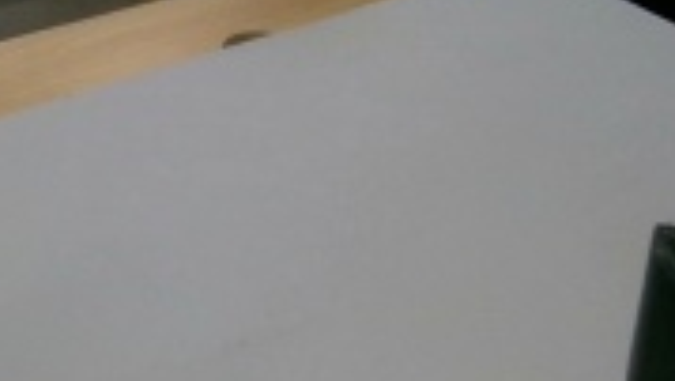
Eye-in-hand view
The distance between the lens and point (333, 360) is 304 mm.
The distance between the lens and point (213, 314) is 308 mm.
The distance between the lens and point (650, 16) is 609 mm.
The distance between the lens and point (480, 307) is 343 mm.
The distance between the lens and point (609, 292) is 368 mm.
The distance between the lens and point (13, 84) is 431 mm.
